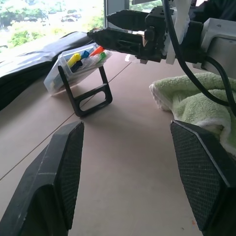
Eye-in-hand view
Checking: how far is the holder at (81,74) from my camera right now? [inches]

11.5

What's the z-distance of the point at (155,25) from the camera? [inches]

8.2

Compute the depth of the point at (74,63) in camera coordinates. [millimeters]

268

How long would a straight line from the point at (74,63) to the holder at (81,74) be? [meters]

0.025

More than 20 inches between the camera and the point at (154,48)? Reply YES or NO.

NO.

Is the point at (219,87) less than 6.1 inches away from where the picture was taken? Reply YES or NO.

NO.

